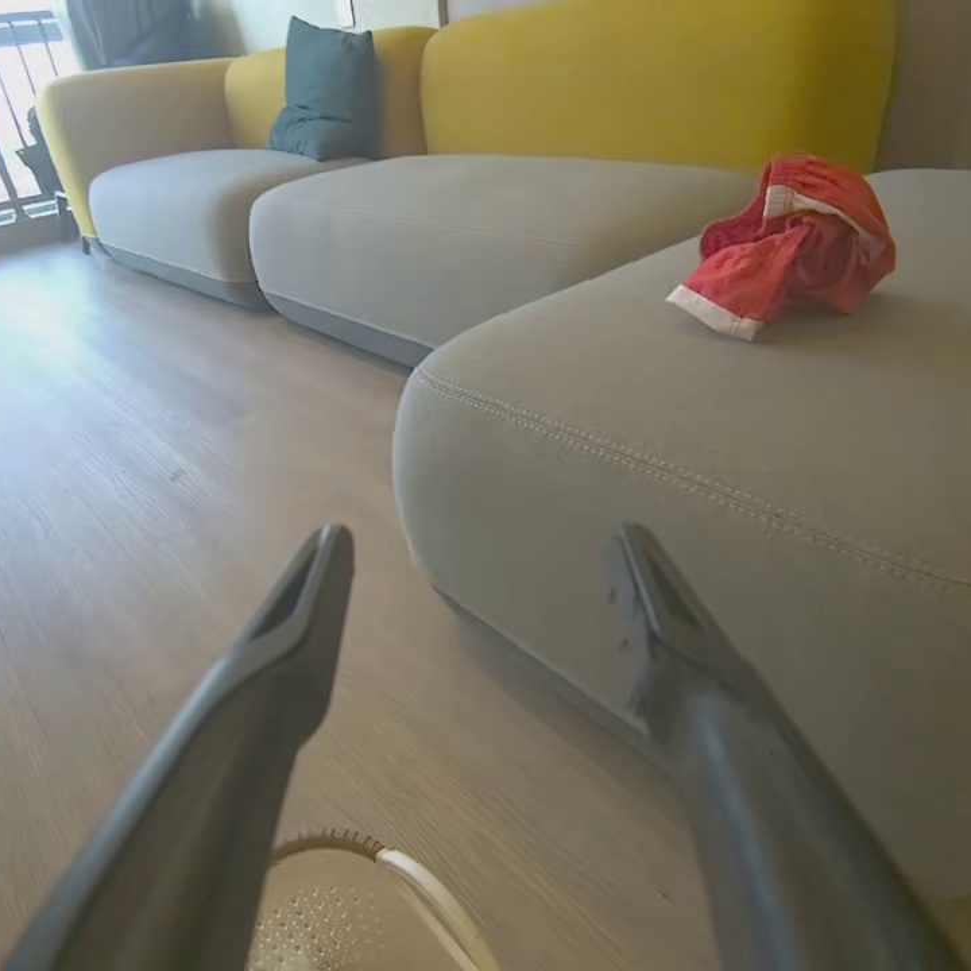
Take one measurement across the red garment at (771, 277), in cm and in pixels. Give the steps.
True span ≈ 15.2 cm
Edges: (719, 331), (865, 181)
Span in the image = √((865 - 719)² + (331 - 181)²) = 209 px
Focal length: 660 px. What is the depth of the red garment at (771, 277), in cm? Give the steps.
Depth = focal length × true span / span in the image = 660 × 15.2 / 209 = 48.0 cm
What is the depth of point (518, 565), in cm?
54.9
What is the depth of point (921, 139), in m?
1.185
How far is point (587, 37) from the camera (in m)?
1.349
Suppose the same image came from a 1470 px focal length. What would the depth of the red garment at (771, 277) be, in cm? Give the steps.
Depth = focal length × true span / span in the image = 1470 × 15.2 / 209 = 106.9 cm
